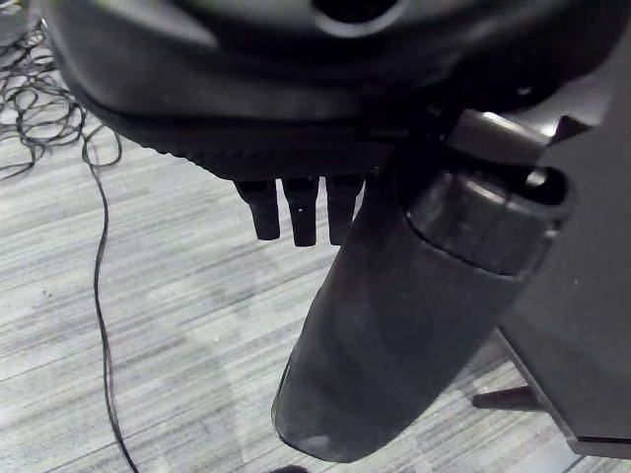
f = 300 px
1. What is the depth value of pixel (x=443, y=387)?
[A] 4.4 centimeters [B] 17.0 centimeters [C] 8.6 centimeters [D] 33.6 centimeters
C
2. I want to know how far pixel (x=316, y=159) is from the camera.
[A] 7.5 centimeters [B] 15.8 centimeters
A
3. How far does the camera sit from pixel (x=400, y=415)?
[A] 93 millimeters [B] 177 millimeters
A
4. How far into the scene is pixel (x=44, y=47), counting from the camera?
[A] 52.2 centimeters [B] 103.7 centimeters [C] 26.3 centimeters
B
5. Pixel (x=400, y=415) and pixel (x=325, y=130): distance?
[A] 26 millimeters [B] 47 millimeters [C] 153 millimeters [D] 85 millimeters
D
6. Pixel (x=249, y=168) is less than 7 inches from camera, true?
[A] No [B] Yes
B
